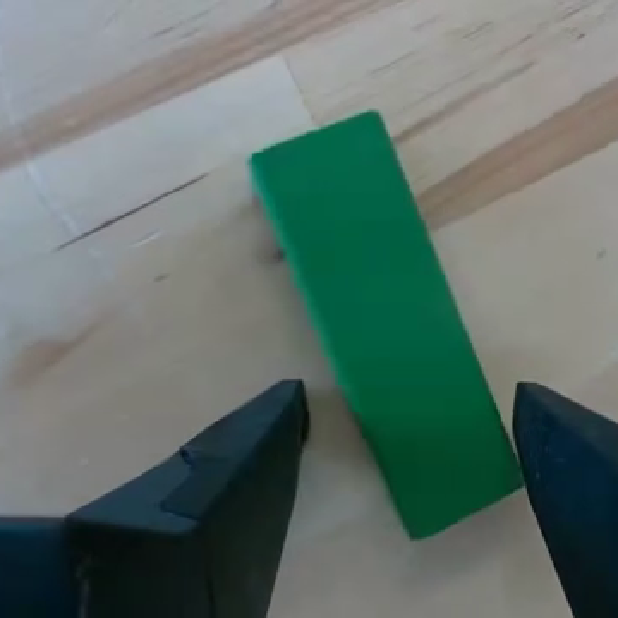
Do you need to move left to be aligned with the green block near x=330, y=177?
Yep.
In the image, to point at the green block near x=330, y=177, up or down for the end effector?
Up.
